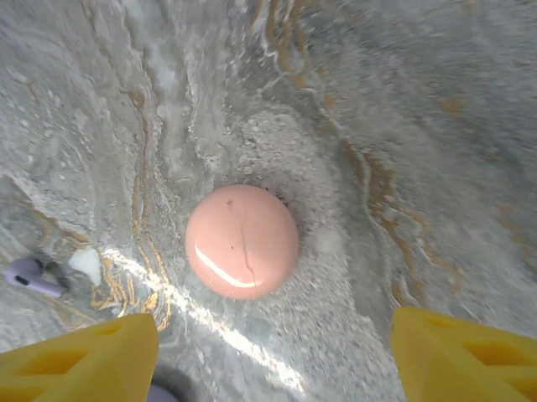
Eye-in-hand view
**Does the salmon-pink round plastic disc measure narrower than 0.088 m?
A: No
B: Yes**
B

**If the small lavender earbud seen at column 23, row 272 stays put, which way does the salmon-pink round plastic disc go to reach it, right or left?
A: right
B: left**
B

